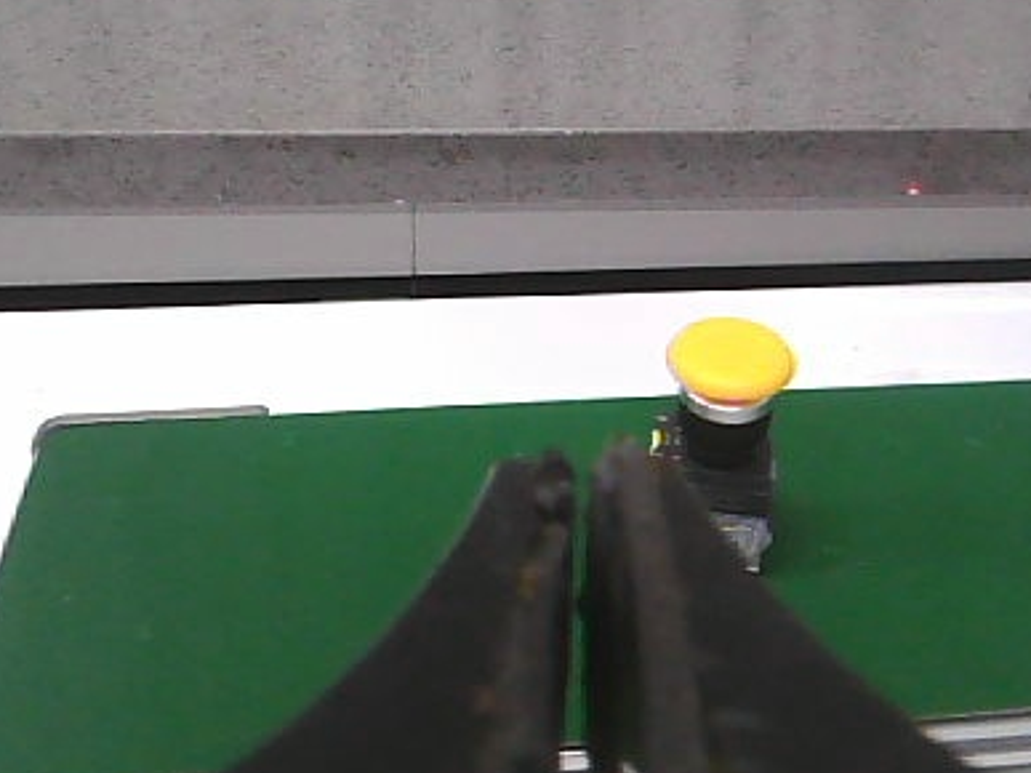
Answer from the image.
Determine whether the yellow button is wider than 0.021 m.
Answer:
yes
